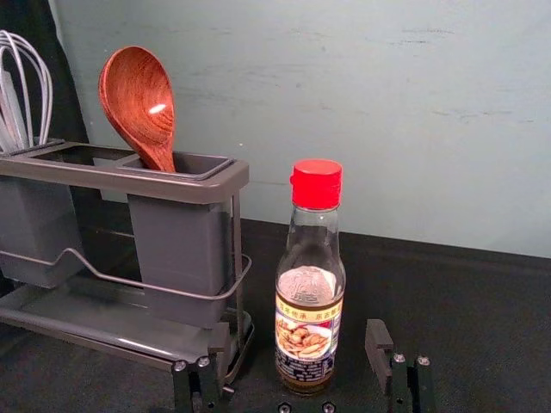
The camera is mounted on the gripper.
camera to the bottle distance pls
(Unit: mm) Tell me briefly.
Close to 216 mm.
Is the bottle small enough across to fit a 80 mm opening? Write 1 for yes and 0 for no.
1
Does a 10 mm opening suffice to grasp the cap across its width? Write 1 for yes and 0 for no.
0
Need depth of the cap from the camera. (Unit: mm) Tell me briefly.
The camera is 190 mm from the cap.
